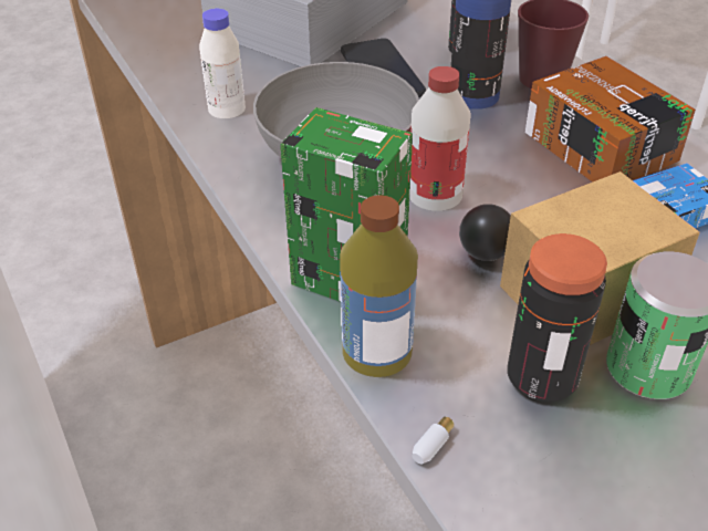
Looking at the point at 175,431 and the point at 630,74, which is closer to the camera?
the point at 630,74

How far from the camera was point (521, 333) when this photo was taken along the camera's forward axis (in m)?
0.691

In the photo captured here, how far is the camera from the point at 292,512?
157.1 cm

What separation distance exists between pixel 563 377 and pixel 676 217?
188 mm

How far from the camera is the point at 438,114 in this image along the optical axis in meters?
0.845

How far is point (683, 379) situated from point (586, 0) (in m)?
1.933

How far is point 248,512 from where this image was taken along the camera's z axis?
1571 millimetres

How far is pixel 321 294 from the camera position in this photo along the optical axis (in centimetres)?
82.3

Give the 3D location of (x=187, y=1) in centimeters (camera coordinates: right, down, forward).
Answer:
(-25.3, -40.0, 129.1)

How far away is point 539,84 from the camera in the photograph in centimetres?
97.3

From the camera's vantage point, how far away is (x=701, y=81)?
2.685m

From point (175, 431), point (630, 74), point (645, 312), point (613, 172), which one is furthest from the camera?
point (175, 431)

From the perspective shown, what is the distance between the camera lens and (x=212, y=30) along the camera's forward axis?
38.67 inches

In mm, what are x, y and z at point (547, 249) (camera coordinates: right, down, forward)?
(149, -12, 656)

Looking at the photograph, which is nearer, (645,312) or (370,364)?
(645,312)

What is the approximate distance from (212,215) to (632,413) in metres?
1.152

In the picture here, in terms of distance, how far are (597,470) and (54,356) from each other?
4.759 feet

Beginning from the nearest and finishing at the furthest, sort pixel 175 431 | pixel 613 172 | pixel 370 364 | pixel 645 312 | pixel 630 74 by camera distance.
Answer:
pixel 645 312 < pixel 370 364 < pixel 613 172 < pixel 630 74 < pixel 175 431

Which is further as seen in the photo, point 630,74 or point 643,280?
point 630,74

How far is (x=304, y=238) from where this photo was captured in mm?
783

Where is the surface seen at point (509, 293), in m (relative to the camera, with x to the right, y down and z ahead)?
(0.150, 0.027, 0.819)

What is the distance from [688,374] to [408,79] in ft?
1.828

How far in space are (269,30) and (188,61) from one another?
119 millimetres
